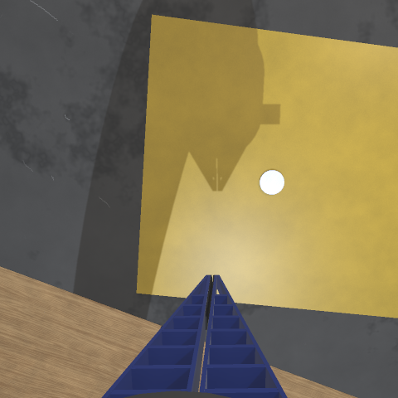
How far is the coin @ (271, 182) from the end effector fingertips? Around 119 mm to the coin @ (271, 182).
